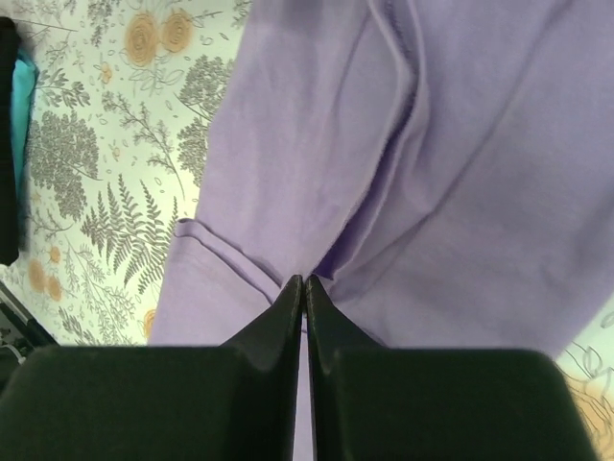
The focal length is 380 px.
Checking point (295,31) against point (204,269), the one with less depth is point (295,31).
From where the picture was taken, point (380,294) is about 21.0 centimeters away.
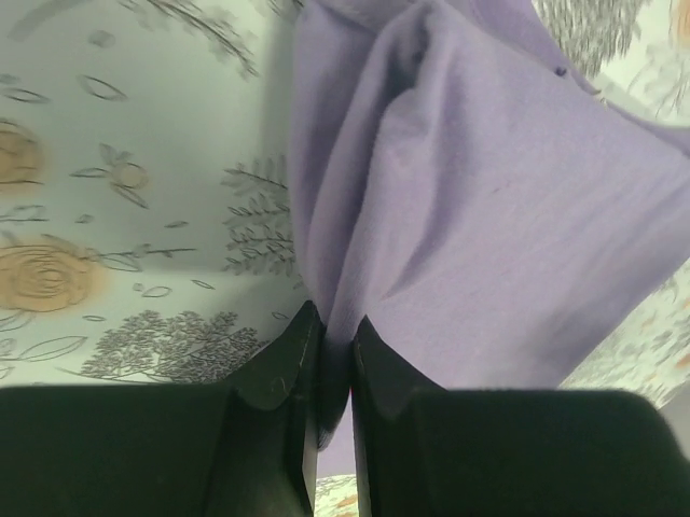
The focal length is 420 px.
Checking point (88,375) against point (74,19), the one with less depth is point (74,19).
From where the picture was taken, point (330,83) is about 11.9 centimeters away.
